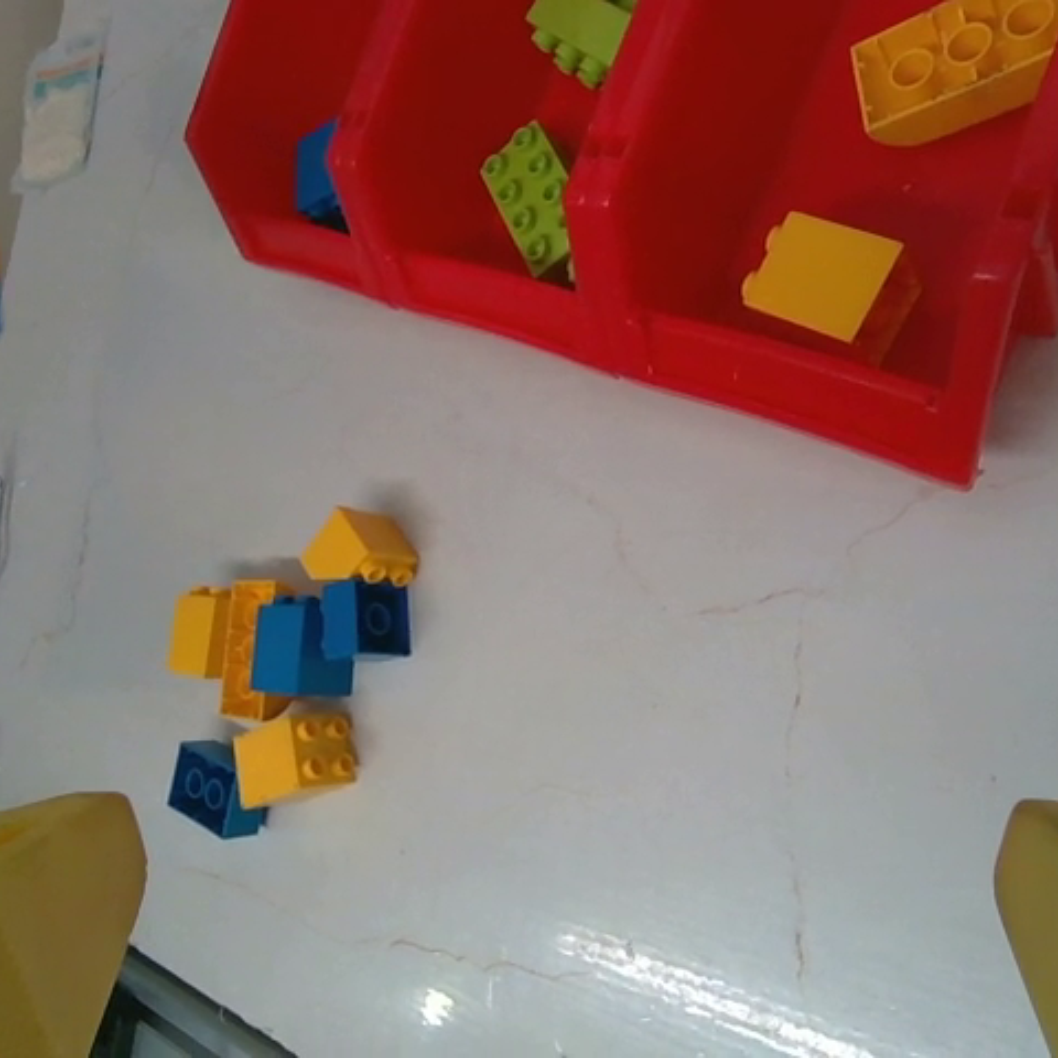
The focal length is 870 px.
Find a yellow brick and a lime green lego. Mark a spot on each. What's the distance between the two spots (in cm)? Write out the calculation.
Yellow brick: at (294, 754), depth ≈ 35.7 cm
Lime green lego: at (525, 177), depth ≈ 34.6 cm
Difference in the image plane ≈ 25.3 cm
Depth difference = 35.7 − 34.6 = 1.1 cm
Distance = √(difference in the image plane² + depth difference²) = √(25.3² + 1.1²) = 25.3 cm
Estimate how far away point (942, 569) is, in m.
0.259
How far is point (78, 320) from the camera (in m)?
0.592
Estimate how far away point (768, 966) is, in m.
0.269
